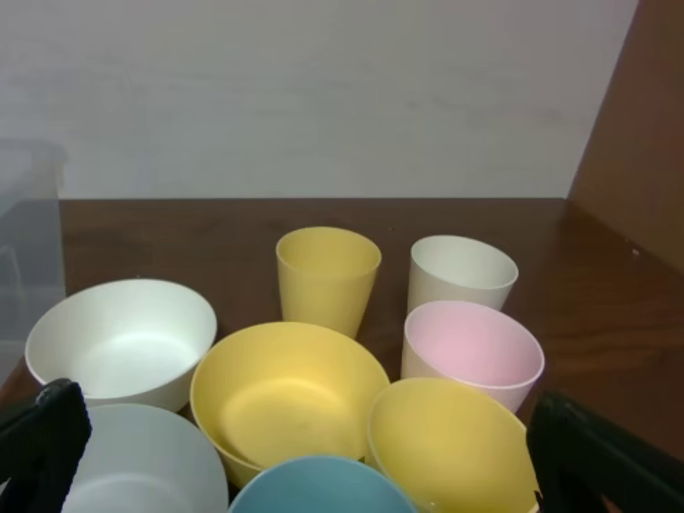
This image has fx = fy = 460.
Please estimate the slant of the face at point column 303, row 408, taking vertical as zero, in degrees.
~89 deg
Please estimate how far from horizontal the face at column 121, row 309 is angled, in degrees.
~77 deg
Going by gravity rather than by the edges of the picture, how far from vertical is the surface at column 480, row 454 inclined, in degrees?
~13 deg
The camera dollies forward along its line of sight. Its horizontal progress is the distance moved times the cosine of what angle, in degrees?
~30 deg
